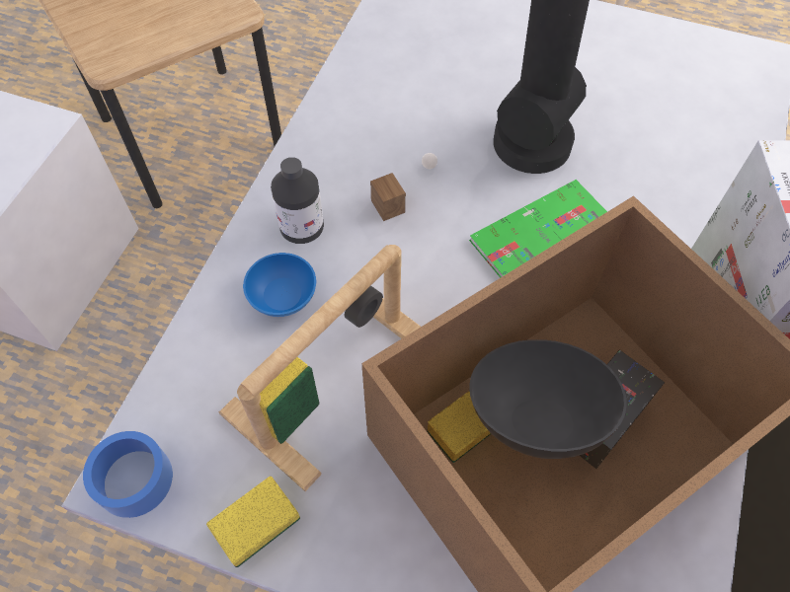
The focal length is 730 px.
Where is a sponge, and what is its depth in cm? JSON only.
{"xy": [457, 428], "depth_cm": 93.7}
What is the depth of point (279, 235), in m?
1.138
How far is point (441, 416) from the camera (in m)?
0.945
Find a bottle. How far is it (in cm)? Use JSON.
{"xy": [297, 202], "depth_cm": 104.5}
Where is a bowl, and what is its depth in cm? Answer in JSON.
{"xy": [279, 284], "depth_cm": 108.8}
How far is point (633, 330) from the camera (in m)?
1.030
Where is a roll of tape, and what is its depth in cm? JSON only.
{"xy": [113, 454], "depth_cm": 93.8}
